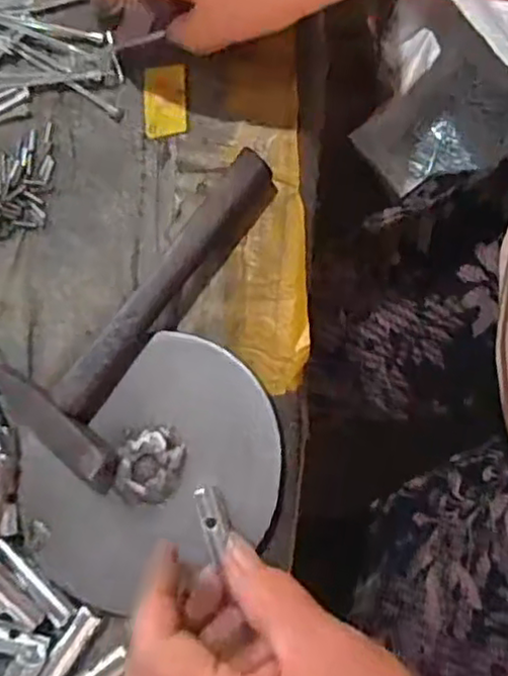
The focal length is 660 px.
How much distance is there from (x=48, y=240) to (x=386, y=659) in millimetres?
268

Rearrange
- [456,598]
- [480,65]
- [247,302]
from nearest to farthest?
[247,302] < [456,598] < [480,65]

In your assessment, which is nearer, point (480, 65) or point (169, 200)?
point (169, 200)

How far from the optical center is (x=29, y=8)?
40.8 cm

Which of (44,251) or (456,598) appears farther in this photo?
(456,598)

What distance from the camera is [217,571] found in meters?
0.337

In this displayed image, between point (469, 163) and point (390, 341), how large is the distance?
559mm

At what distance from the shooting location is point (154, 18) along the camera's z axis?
1.218 feet

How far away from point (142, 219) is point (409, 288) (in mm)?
220

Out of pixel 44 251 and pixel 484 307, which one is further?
pixel 484 307

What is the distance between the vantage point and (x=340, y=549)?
55.4 centimetres

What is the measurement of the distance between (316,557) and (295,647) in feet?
0.863

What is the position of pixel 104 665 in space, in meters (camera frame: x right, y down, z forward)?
(-0.062, 0.142, 0.353)

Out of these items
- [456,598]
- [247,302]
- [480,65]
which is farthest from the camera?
[480,65]

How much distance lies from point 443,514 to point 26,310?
13.14 inches

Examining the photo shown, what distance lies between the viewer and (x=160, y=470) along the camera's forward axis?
13.80 inches

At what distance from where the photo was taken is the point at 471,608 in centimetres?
47.8

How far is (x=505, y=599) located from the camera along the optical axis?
47.0 centimetres

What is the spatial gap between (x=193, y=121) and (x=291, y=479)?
20.3cm

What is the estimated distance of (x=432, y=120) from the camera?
0.960 meters

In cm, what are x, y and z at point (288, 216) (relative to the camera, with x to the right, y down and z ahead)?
(2.0, -6.8, 36.1)

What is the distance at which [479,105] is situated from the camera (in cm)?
96.0

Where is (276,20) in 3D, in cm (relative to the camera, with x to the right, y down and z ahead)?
(1.1, -16.3, 31.7)
